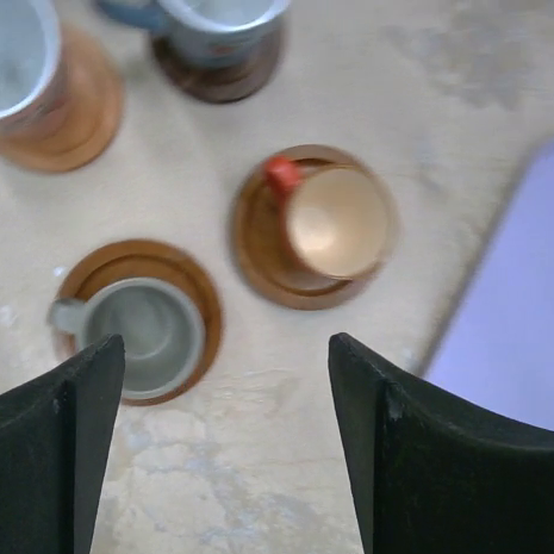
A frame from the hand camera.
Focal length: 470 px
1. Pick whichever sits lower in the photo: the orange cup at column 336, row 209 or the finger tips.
the finger tips
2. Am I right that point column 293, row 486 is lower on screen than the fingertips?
yes
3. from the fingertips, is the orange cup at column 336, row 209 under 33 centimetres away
yes
